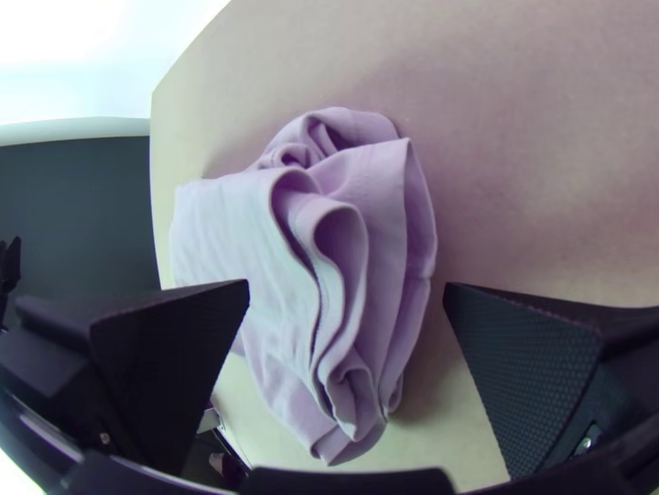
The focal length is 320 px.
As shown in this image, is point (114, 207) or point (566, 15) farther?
point (114, 207)

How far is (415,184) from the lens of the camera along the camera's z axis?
10.2 centimetres

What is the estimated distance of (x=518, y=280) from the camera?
0.108m

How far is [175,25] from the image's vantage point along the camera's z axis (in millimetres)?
328

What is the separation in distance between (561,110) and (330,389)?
0.137 m

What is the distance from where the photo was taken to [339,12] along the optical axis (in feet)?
0.482

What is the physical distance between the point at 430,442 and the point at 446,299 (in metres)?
0.114

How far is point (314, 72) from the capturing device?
172mm

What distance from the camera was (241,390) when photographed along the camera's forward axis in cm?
38.5

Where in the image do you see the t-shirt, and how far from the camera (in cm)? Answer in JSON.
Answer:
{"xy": [331, 275], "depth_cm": 10.6}

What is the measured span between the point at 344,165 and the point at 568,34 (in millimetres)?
101

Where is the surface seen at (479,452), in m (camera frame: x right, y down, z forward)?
(0.078, 0.116, 0.131)

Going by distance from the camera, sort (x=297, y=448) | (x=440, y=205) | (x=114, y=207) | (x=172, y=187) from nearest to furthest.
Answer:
(x=440, y=205) < (x=297, y=448) < (x=172, y=187) < (x=114, y=207)

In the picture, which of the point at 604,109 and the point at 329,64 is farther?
the point at 329,64

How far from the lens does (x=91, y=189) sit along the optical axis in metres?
1.242

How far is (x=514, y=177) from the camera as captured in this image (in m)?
0.101

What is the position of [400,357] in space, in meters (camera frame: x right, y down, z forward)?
(0.028, 0.045, 0.121)

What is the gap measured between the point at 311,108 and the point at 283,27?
7.8 centimetres
